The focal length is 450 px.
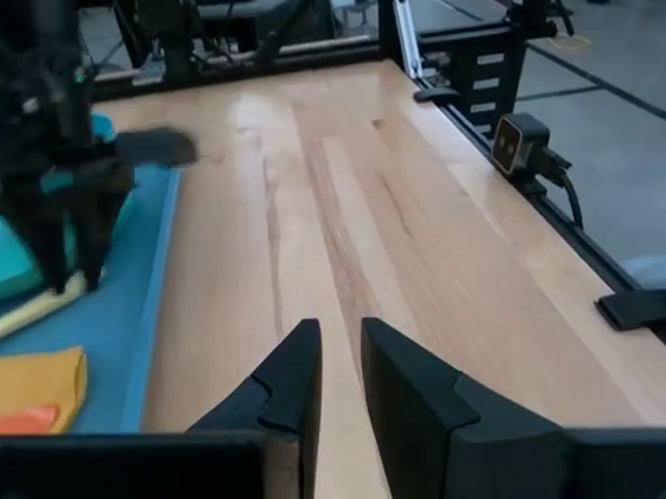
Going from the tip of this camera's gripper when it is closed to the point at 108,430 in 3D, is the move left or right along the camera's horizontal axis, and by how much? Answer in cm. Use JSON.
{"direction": "left", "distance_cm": 13.0}

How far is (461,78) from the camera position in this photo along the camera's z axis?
32.67 inches

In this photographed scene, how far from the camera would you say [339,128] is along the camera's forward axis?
56.6 cm

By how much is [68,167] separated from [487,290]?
28.5 cm

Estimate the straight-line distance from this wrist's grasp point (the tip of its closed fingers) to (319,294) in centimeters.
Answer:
21.8

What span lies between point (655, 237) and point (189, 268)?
2012mm

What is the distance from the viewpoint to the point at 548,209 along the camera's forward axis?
1.328 feet

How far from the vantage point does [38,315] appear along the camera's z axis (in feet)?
1.05

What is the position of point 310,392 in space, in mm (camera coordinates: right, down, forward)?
(-4, 23, 71)

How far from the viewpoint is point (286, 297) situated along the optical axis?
0.33 meters

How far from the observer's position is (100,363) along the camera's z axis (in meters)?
0.28

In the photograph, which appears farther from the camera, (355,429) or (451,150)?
(451,150)

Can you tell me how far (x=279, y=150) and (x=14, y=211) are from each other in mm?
316

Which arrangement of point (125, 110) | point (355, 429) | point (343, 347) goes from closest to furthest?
point (355, 429) < point (343, 347) < point (125, 110)

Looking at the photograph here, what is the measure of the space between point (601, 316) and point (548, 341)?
4.3 centimetres

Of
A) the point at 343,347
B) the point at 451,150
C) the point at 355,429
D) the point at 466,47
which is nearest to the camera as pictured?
the point at 355,429

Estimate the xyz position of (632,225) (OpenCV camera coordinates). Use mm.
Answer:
(1199, -97, 1909)

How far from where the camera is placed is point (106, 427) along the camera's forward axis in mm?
248

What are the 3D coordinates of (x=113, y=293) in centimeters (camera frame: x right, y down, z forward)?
(-17.5, 3.5, 34.2)

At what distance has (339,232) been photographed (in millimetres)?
391

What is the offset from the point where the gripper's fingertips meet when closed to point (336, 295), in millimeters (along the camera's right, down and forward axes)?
(1, 13, 215)

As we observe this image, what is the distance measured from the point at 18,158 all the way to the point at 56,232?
2.18 inches

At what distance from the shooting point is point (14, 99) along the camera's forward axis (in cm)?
22.5

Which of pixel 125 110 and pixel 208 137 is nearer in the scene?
pixel 208 137

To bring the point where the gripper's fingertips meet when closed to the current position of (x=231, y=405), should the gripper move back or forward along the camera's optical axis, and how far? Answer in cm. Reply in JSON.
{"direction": "back", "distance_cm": 4.6}

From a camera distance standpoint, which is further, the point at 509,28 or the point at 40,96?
the point at 509,28

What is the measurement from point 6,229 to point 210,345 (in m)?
0.28
